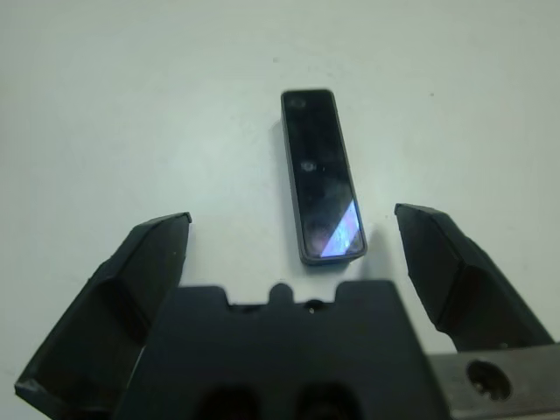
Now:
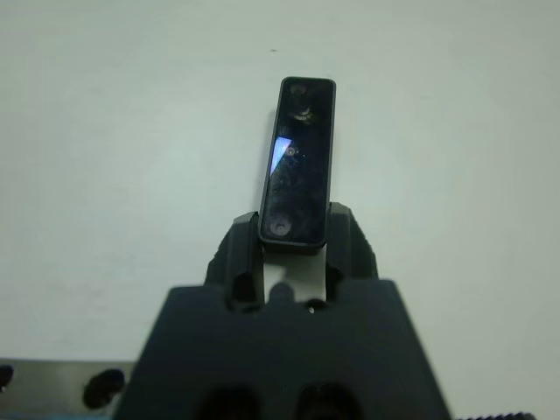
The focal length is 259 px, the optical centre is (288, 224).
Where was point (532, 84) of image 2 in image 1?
out of view
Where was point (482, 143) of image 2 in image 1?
[501, 142]
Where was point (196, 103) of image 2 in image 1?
[204, 111]
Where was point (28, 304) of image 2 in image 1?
[54, 292]
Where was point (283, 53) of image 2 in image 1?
[291, 57]
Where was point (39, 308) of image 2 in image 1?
[63, 296]
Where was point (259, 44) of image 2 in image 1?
[267, 49]
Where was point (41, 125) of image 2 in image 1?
[69, 135]
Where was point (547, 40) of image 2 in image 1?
out of view
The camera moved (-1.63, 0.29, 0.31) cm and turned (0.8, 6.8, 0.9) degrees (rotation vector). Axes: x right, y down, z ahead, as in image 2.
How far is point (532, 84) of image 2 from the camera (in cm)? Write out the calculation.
Same point in image 1: out of view, so can't triangulate
Depth by eye ≈ 19.3 cm
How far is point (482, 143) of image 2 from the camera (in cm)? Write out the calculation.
Same point in image 1: (501, 142)
Lens distortion: small
Without the rotation = (501, 142) rotated by (-0.8, -6.8, -0.9) degrees = (452, 150)
Disparity in x = 452 - 482 = -30 px
Pixels from centre = 452 - 288 = 164 px
Depth = (focal length · move right - pixels from centre · move ahead) / disparity = (259 · (-1.63) - 164 · 0.31) / (-30) = (-422.17 - 50.84) / (-30) = -473.01 / (-30) = 15.8 cm
